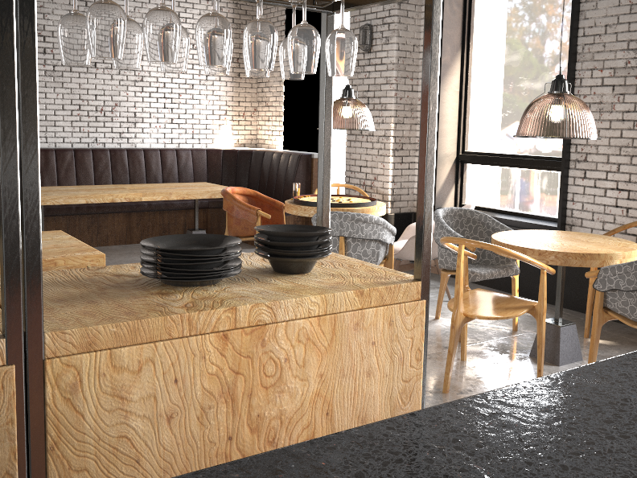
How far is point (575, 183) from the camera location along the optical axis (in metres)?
5.99

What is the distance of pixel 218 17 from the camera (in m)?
1.92

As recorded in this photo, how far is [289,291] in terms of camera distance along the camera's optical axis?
209 centimetres

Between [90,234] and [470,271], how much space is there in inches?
201

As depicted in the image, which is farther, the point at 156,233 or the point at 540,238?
the point at 156,233

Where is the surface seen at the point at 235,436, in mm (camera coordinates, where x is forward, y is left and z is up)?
(1965, 226, -535)

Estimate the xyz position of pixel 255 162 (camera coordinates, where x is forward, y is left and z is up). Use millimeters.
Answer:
(9579, 849, 1035)

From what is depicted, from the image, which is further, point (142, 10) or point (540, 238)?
point (142, 10)

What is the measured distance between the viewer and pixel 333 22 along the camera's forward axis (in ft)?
8.59

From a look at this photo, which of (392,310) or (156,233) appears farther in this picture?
(156,233)

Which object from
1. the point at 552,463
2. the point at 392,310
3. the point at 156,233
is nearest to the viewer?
the point at 552,463

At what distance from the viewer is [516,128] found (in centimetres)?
685

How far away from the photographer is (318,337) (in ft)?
6.79

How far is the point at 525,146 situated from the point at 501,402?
5948mm

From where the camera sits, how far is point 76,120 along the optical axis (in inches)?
359

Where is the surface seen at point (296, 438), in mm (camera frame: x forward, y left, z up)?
(2080, 63, -572)

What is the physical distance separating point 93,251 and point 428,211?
8.35 ft

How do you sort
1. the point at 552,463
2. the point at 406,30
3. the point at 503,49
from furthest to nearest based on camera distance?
the point at 406,30, the point at 503,49, the point at 552,463

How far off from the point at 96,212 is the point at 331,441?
25.8 feet

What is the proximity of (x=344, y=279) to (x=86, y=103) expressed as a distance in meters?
7.77

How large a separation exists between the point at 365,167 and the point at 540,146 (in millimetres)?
1987

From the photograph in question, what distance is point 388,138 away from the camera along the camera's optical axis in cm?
748

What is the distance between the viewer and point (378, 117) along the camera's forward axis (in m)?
7.58
